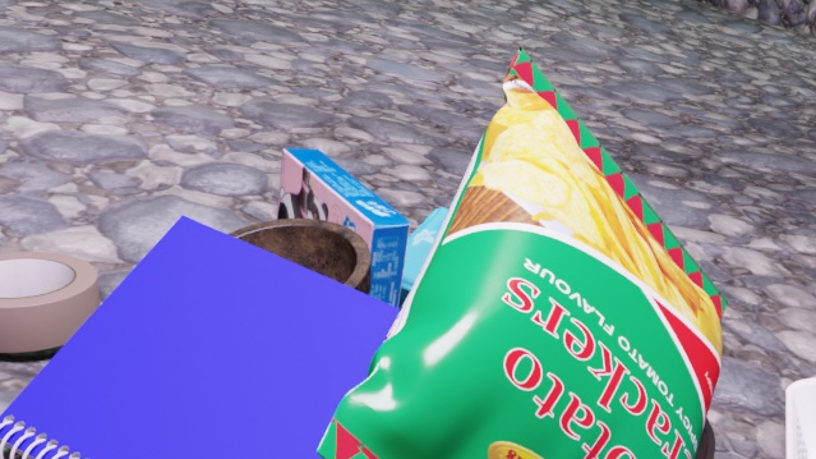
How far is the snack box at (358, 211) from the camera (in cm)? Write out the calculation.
Endpoints: (284, 149), (397, 304)
Actual span ≈ 14.0 cm
Apparent span = sqrt((397 - 284)^2 + (304 - 149)^2) = 192 px
Focal length ≈ 1170 px
Distance = focal length * actual span / apparent span = 1170 * 14.0 / 192 = 85.3 cm
